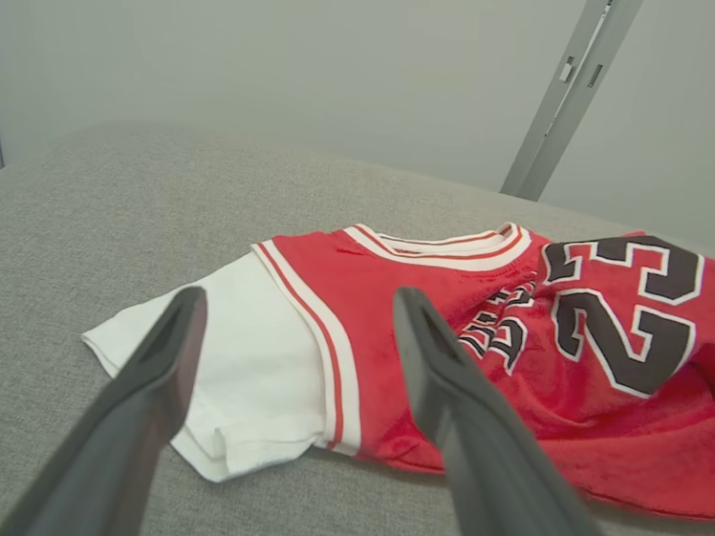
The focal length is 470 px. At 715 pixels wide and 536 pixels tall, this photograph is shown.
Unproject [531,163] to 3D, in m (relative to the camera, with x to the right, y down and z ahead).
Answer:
(0.301, -0.183, 0.872)

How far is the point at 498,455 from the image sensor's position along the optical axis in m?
0.07

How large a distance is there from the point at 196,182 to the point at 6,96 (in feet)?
2.26

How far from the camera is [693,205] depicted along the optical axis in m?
0.92

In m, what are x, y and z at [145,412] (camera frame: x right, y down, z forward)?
(-0.033, 0.023, 0.068)

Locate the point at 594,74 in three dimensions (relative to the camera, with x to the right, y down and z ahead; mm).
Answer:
(370, -307, 795)

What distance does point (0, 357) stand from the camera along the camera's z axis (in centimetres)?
20.5

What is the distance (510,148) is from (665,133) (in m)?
0.25

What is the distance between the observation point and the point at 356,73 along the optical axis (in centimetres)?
78.0

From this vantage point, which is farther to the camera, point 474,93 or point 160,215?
point 474,93

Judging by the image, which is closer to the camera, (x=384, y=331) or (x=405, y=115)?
(x=384, y=331)

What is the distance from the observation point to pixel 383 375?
239mm

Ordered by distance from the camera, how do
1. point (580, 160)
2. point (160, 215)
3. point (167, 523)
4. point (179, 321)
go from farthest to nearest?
point (580, 160) → point (160, 215) → point (167, 523) → point (179, 321)

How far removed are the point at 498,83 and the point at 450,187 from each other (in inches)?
14.20

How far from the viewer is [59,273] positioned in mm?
257

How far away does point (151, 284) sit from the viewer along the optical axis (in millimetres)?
269

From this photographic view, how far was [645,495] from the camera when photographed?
0.766 ft

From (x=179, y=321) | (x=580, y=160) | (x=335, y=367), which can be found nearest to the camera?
(x=179, y=321)

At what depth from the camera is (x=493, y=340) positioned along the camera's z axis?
0.25m

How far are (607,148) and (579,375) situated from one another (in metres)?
0.73

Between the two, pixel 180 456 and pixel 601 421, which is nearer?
pixel 180 456

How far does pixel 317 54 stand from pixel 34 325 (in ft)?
2.19

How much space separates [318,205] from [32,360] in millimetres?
252
